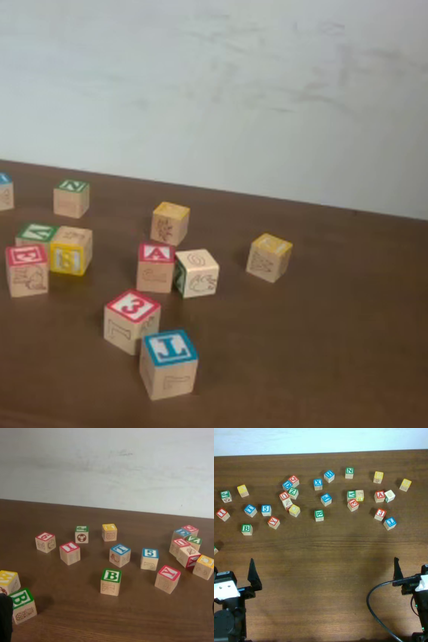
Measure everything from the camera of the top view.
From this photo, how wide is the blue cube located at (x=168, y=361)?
~3.8 centimetres
